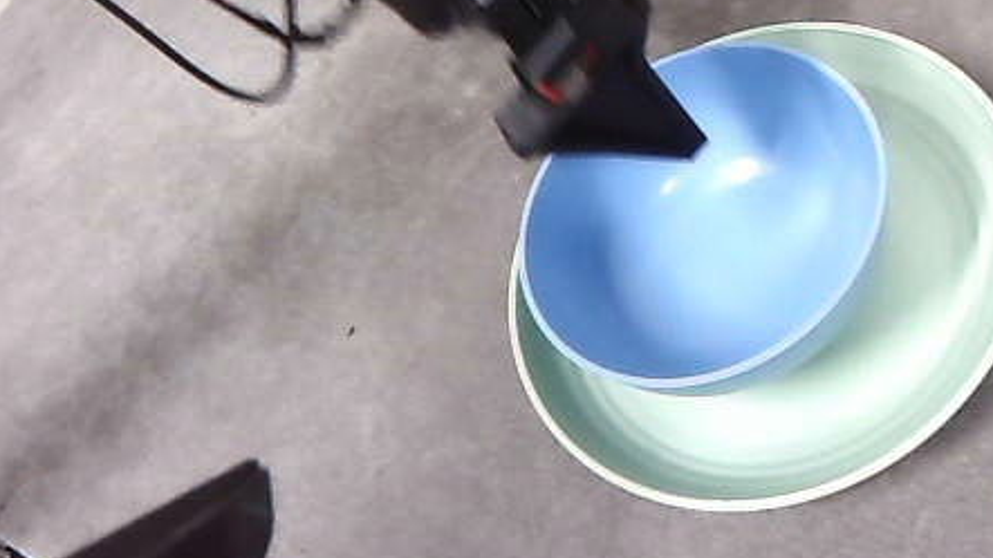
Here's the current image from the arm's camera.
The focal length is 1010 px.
Which border of the frame, left or right, lies furthest from the green plate at [790, 440]?
A: left B: right
Answer:
A: left
Pushing it away from the image centre, which direction does the blue bowl at [700, 274] go: left or right?
A: left B: right
Answer:
B: right
